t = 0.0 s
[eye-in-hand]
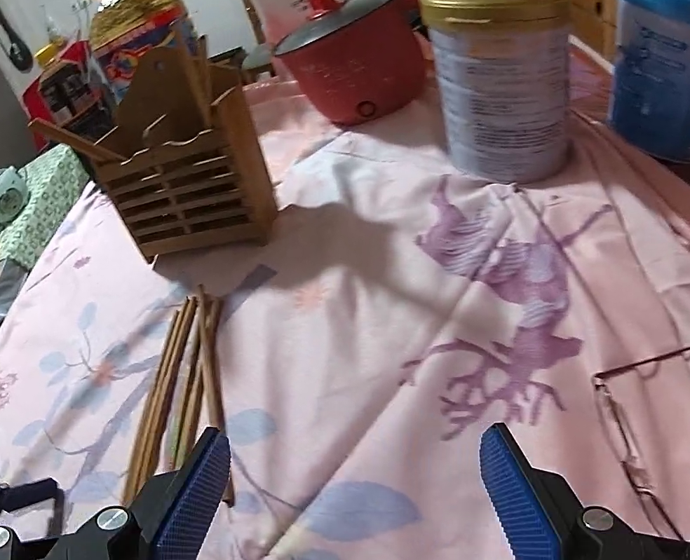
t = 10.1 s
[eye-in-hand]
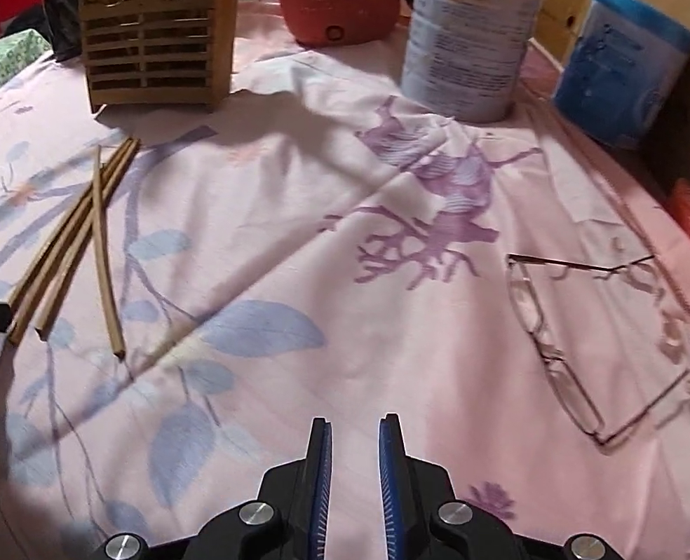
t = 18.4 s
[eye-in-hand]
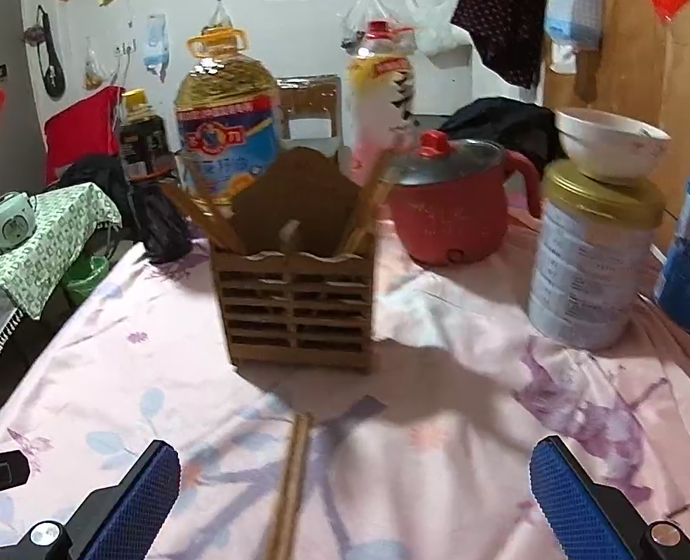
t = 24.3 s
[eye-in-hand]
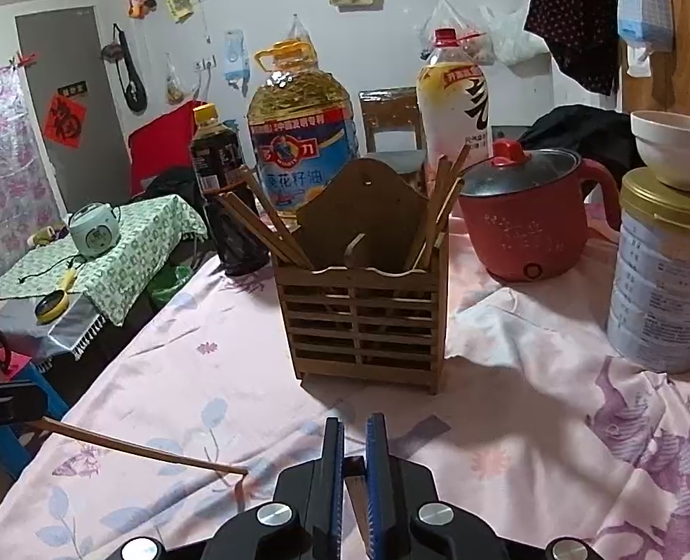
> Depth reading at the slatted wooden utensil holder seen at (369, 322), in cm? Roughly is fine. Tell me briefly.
Approximately 37 centimeters.
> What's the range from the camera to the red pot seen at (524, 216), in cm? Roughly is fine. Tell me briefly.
Roughly 44 centimeters.
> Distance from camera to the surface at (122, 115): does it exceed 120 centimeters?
yes
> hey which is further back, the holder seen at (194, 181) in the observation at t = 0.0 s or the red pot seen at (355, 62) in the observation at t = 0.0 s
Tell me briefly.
Farther: the red pot
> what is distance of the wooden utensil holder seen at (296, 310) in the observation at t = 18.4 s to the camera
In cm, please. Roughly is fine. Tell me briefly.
Looks like 38 centimeters.
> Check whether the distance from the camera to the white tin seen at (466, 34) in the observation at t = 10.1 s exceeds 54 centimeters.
no
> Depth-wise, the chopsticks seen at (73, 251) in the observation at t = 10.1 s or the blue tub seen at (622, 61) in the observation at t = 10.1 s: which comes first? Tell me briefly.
The chopsticks, it seems.
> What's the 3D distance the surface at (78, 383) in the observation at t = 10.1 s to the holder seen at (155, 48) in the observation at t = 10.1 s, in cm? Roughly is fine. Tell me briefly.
Straight line: 31 centimeters.
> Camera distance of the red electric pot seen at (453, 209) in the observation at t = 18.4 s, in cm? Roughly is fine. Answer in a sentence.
That's 49 centimeters.
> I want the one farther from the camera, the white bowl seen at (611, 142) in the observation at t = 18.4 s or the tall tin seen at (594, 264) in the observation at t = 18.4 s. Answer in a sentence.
The tall tin lies farther out.
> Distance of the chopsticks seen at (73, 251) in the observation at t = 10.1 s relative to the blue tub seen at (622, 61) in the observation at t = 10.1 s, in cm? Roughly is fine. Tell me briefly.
Around 52 centimeters, point to point.
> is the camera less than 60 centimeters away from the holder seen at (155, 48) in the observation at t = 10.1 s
yes
